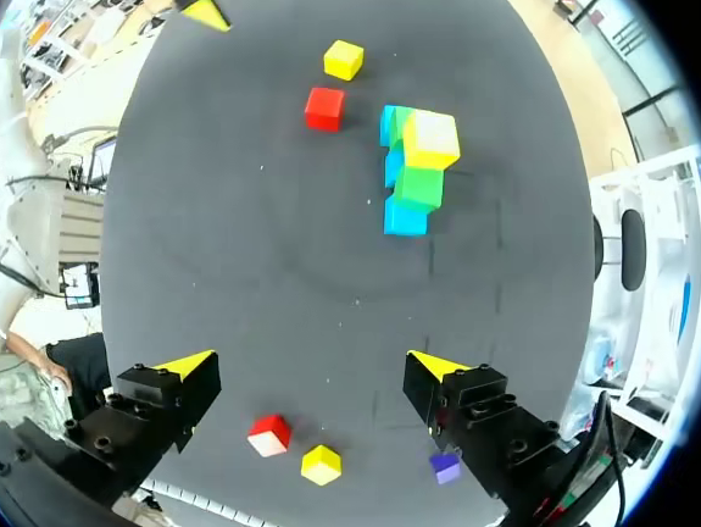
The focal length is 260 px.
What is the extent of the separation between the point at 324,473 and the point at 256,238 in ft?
0.80

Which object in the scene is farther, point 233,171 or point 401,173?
point 233,171

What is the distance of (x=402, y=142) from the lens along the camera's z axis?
175 mm

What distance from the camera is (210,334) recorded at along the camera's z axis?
0.714 feet

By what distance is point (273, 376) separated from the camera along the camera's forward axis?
0.728 feet

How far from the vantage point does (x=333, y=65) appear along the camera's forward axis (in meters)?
0.21

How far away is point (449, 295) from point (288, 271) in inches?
5.94

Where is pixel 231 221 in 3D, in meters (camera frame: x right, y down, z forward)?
(-0.110, -0.039, 0.218)

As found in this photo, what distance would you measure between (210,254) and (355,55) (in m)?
0.24

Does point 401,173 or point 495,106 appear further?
point 495,106

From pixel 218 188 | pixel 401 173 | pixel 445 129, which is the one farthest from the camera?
pixel 218 188

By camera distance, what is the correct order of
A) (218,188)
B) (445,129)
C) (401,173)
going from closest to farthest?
(445,129)
(401,173)
(218,188)

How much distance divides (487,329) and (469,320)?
1.04 inches

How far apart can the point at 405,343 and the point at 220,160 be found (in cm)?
25.2

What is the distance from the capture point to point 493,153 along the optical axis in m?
0.23

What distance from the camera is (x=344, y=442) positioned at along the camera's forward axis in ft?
0.74

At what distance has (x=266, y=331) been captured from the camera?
221 millimetres

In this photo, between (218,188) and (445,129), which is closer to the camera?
(445,129)

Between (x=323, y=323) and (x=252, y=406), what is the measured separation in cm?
11.9

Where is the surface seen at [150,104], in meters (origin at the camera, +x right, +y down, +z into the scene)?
(-0.249, -0.210, 0.208)

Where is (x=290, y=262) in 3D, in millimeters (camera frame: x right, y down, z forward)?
(-52, -1, 222)

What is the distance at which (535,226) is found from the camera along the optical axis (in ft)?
0.78

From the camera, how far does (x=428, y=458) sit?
0.768 ft
